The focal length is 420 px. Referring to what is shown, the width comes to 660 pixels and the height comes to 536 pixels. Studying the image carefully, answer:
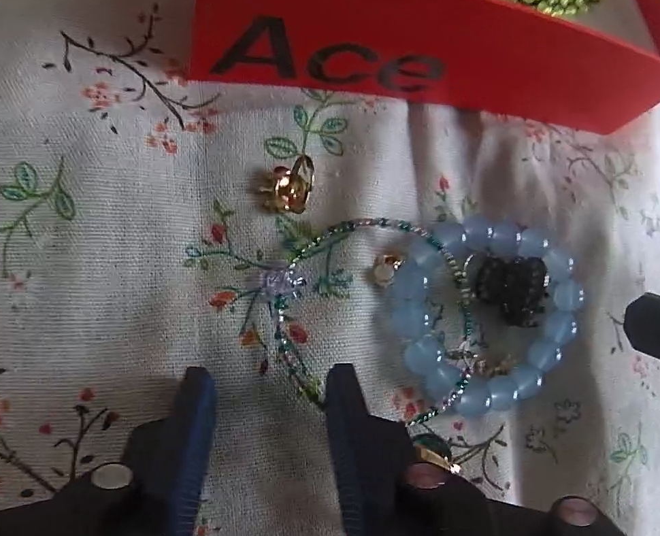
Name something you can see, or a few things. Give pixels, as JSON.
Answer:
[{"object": "ring", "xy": [288, 190]}, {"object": "blue bracelet", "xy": [491, 315]}]

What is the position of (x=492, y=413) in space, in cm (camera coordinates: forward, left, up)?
(15.2, -5.3, -4.7)

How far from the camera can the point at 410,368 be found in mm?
146

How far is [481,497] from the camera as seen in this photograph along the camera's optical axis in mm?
74

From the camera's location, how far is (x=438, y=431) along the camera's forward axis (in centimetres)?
14.4

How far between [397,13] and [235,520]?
139mm

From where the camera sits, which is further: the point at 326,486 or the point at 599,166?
the point at 599,166

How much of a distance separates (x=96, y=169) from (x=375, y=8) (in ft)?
0.282

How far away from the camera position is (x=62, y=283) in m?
0.115

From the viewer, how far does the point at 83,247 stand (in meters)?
0.119

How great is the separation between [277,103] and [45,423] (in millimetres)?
115

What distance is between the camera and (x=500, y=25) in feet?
0.407

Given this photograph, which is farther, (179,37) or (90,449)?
(179,37)

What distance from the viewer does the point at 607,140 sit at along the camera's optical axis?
19.4 cm

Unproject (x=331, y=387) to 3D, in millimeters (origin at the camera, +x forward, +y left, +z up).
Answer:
(112, -1, -27)

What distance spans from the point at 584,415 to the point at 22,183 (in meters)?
0.192

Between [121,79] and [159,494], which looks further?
[121,79]

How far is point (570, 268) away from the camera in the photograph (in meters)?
0.167
